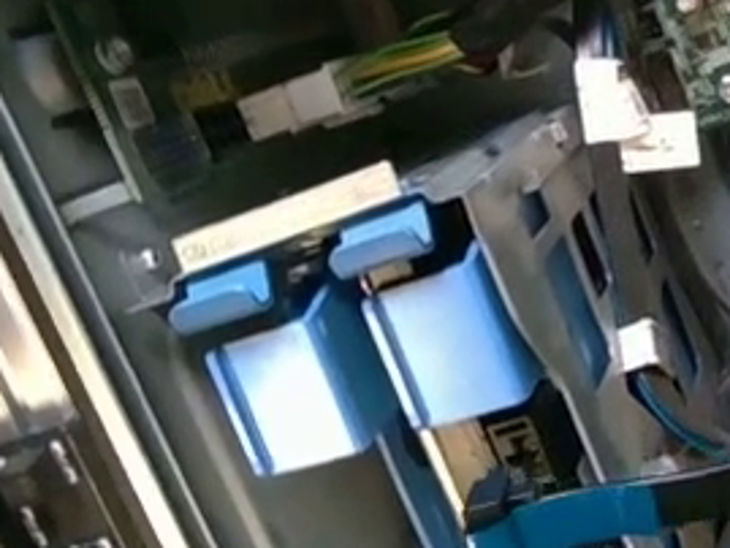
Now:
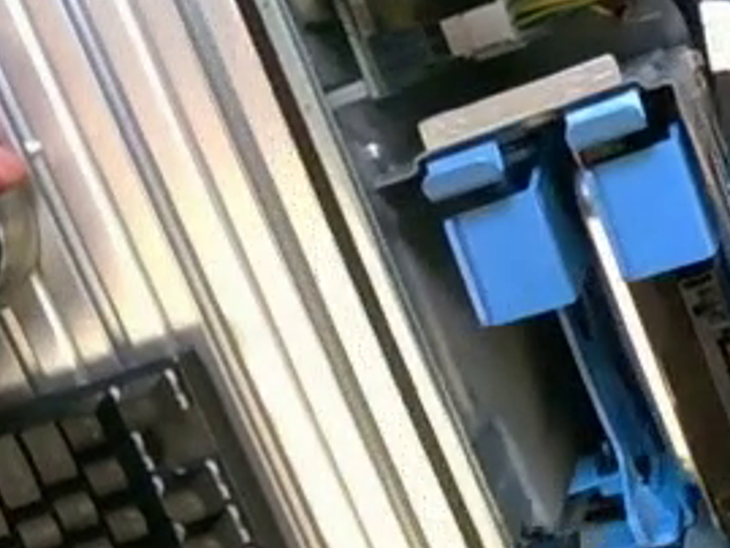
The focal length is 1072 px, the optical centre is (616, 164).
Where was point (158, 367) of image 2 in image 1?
[49, 437]
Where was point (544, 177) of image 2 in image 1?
[331, 298]
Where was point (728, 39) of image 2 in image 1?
[605, 105]
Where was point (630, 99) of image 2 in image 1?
[413, 215]
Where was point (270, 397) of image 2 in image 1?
hidden
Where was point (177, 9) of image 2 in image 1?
hidden
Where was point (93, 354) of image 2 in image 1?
out of view
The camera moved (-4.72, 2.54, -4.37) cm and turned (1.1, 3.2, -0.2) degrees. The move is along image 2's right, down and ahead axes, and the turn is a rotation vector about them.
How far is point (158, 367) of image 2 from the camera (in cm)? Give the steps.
Same point in image 1: (49, 437)
Lens distortion: small
Without the rotation = (49, 437) rotated by (-1.1, -3.2, 0.2) degrees = (-34, 466)
Disparity in x = -34 − 158 = -192 px
Pixels from centre = -34 − 616 = -650 px
Depth = (focal length × move right − pixels from centre × move ahead) / disparity = (1072 × (-4.72) − (-650) × (-4.37)) / (-192) = (-5059.84 − 2840.5) / (-192) = -7900.34 / (-192) = 41.1 cm
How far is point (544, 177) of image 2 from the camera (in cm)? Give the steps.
Same point in image 1: (331, 298)
Lens distortion: small
Without the rotation = (331, 298) rotated by (-1.1, -3.2, 0.2) degrees = (265, 320)
Disparity in x = 265 − 544 = -279 px
Pixels from centre = 265 − 616 = -351 px
Depth = (focal length × move right − pixels from centre × move ahead) / disparity = (1072 × (-4.72) − (-351) × (-4.37)) / (-279) = (-5059.84 − 1533.87) / (-279) = -6593.71 / (-279) = 23.6 cm
